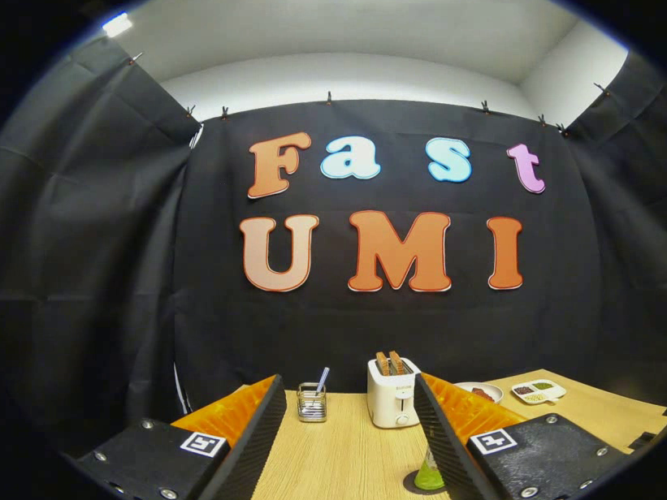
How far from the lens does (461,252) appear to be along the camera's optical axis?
834 mm

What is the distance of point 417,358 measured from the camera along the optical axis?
760mm

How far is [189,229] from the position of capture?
948 mm

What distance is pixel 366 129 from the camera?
1032 mm

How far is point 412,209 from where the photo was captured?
89.1 centimetres

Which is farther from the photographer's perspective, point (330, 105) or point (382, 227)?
point (330, 105)

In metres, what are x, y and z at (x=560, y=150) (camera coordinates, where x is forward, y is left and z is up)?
(0.934, -1.203, 0.657)

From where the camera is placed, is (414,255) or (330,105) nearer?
(414,255)

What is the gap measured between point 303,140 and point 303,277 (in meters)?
0.657

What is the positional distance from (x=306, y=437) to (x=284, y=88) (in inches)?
72.45

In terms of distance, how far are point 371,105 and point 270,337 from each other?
1.223m

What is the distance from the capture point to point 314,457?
0.364m

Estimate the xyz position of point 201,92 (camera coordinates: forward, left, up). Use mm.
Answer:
(1436, 986, 1349)

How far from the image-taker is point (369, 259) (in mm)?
850

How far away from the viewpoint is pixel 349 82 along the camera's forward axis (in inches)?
50.87

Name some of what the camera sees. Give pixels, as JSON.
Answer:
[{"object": "green bottle", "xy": [428, 475]}, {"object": "table", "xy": [327, 484]}]

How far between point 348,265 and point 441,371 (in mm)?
519

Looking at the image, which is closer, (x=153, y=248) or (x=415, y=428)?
(x=415, y=428)
